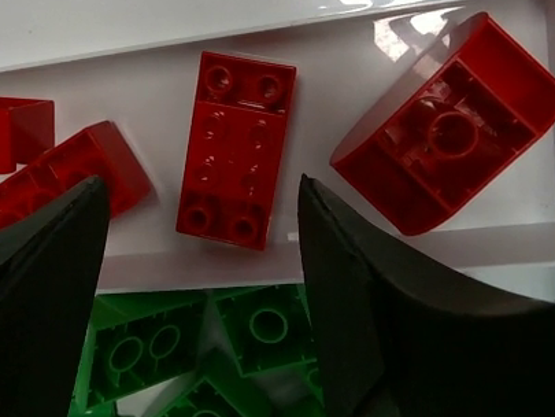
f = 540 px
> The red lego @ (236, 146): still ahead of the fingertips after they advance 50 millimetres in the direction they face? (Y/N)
N
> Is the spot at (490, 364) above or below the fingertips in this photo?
below
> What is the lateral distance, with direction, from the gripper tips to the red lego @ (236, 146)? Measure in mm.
10 millimetres right
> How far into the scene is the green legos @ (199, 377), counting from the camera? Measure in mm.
192 millimetres
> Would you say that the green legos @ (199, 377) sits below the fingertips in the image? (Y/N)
Y
